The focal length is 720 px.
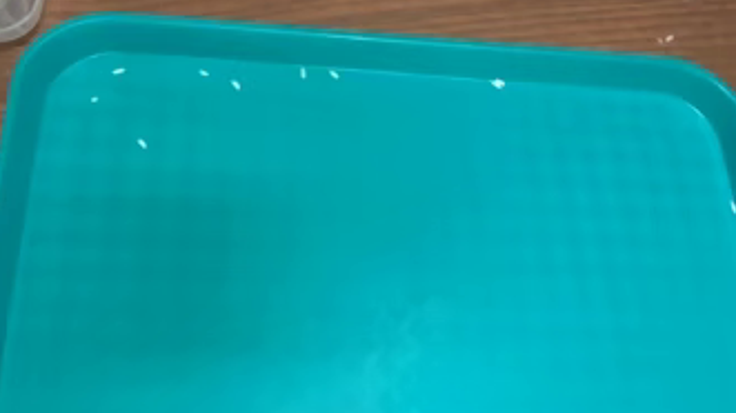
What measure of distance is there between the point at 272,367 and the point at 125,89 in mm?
169

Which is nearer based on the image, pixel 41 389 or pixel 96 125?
pixel 41 389

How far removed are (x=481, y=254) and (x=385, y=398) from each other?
93mm

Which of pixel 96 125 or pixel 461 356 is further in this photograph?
pixel 96 125

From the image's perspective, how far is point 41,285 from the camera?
333 mm

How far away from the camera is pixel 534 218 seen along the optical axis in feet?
1.29

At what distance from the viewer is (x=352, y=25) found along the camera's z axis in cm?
43.5

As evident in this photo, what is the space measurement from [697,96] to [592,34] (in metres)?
0.07

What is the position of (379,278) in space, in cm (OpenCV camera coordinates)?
(0.6, 3.7, 36.2)

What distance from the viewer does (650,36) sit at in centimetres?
46.9

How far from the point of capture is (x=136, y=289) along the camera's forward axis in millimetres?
339

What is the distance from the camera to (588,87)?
44.0 centimetres

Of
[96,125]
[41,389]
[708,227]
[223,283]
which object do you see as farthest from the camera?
[708,227]

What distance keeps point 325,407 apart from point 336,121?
157 mm

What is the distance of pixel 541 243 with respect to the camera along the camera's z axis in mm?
386

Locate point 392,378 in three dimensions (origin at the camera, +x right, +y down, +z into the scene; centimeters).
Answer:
(1.2, 8.2, 34.0)

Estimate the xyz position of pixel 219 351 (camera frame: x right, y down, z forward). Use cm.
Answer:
(-6.9, 6.8, 33.2)

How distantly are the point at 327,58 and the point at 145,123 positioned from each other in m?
0.11

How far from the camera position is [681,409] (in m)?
0.35

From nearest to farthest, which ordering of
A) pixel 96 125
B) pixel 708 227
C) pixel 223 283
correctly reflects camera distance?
pixel 223 283, pixel 96 125, pixel 708 227

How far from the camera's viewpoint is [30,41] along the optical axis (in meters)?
0.40

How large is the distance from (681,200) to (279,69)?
23.9 centimetres
